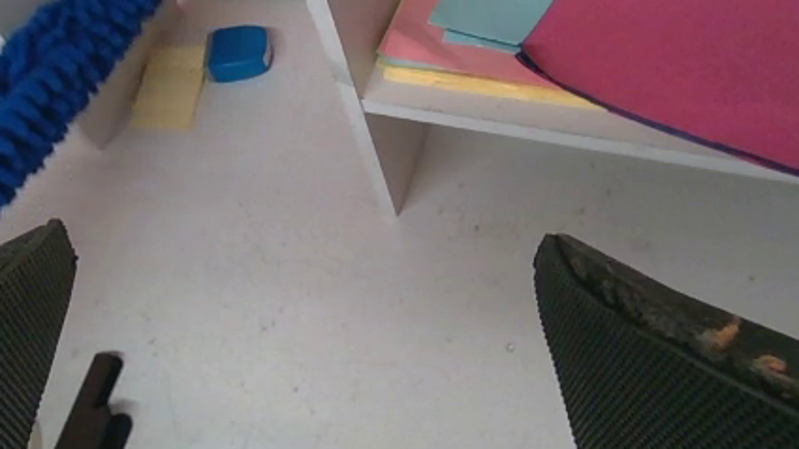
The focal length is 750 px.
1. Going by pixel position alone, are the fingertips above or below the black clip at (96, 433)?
Above.
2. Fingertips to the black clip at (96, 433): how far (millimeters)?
Roughly 352 mm.
